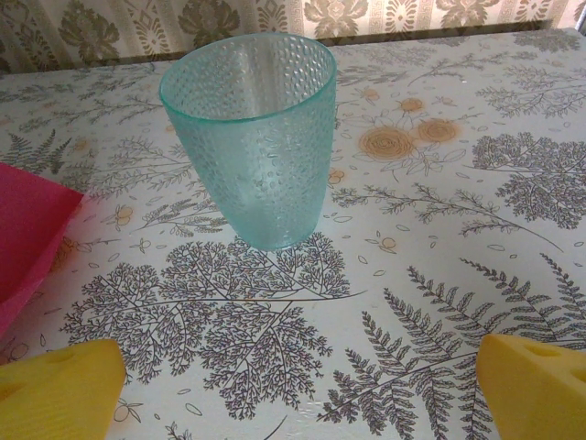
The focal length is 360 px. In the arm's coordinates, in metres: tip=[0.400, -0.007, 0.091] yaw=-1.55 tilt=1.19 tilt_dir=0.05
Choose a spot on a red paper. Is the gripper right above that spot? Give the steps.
Red paper: pixel (37, 206)
Where the gripper would land: (316, 429)
Error right in the image: about -0.171 m
Error up in the image: about 0.127 m
Image right, in the arm's axes = (cos(yaw), sin(yaw)) = (cos(-1.55), sin(-1.55)) = (0.021, -1.000)
Image up, in the arm's axes = (-sin(yaw), cos(yaw)) = (1.000, 0.021)
Move = error right * image right + error up * image up = -0.171 * (0.021, -1.000) + 0.127 * (1.000, 0.021) = (0.123, 0.174) m
Target = tip + move = (0.400, -0.007) + (0.123, 0.174) = (0.523, 0.167) m
Distance to move = sqrt(0.123^2 + 0.174^2) = 0.213 m
Lined up (within 0.02 m)? 0.213 >= 0.02, so no
